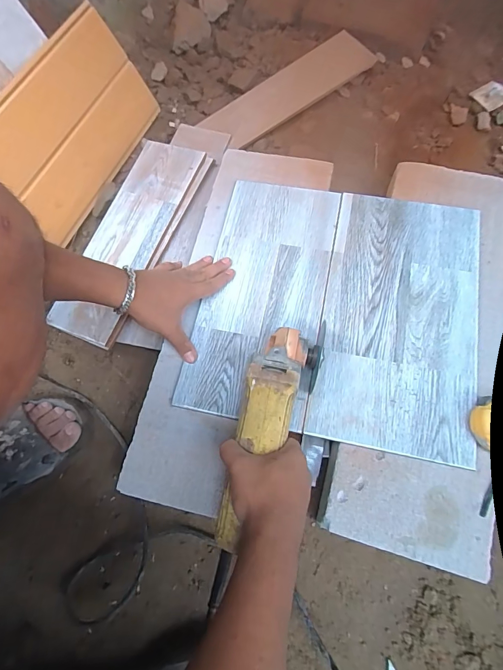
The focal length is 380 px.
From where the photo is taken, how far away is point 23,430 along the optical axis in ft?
1.772

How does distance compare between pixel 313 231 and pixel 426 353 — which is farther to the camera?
pixel 313 231

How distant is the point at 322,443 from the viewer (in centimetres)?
57.4

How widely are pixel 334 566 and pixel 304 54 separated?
0.975 metres

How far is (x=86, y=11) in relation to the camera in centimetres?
65.9

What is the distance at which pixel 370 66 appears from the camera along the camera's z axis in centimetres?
79.1

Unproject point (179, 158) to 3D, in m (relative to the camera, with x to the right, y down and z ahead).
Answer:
(-0.136, -0.331, 0.708)

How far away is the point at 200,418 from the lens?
1.696 feet

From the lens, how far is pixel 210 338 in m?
0.550

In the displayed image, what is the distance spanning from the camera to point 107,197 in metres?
0.732

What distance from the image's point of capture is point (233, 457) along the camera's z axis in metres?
0.397

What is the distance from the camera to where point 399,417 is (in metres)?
0.496

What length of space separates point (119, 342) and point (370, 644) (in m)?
0.550

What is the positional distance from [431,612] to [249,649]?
356 millimetres

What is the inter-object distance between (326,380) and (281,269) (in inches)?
7.32

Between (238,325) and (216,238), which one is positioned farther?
(216,238)

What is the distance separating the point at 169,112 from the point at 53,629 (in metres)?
0.945

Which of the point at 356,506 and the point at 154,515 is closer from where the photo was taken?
the point at 356,506

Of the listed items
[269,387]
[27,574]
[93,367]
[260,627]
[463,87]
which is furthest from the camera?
[463,87]

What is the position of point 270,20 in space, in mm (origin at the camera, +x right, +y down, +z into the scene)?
(44, -722, 866)

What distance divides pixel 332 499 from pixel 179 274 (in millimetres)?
375

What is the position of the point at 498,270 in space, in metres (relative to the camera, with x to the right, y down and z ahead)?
(0.382, -0.099, 0.583)

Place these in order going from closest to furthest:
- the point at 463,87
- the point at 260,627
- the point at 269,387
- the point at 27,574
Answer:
the point at 260,627
the point at 269,387
the point at 27,574
the point at 463,87
